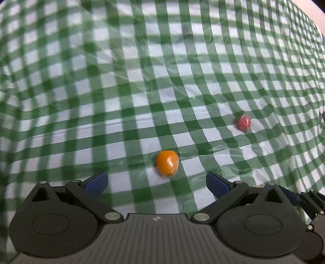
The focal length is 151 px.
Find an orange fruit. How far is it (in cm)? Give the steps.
Position in the image: (167, 163)
Edges: (164, 176), (169, 150)
Size in the image = √((169 − 164)² + (176 − 150)²) = 26 px
Physical size ≈ 4.1 cm
Distance from the camera = focal length × physical size / size in the image = 151 × 4.1 / 26 = 23.8 cm
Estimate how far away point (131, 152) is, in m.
0.26
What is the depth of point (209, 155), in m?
0.26
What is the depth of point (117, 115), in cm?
30.3
